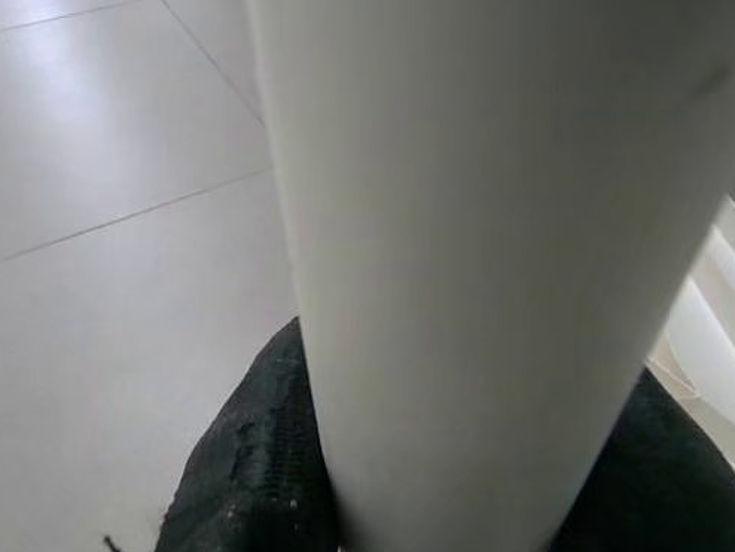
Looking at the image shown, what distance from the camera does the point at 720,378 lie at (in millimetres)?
398

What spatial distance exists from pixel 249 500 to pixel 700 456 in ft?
0.151

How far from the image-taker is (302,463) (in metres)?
0.063

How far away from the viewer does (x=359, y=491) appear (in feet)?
0.210

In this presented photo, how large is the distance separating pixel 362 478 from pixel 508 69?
0.137 ft

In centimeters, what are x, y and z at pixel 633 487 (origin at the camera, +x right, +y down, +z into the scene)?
(2.7, 2.1, 6.0)

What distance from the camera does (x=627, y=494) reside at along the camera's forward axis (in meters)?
0.060

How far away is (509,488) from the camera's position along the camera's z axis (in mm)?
58

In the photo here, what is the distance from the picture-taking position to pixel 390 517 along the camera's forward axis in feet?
0.208

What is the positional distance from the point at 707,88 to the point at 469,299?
0.025 metres

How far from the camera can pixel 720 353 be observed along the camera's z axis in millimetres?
410

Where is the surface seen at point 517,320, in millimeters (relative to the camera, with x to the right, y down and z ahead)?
(14, 4, 54)

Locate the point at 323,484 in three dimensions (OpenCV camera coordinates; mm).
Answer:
(-4, 22, 65)

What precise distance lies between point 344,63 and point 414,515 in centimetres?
4.4

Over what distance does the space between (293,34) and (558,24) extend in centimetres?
2.1

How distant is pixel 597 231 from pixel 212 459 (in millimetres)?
45

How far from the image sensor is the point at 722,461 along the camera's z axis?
2.50 inches

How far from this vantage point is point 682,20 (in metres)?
0.041
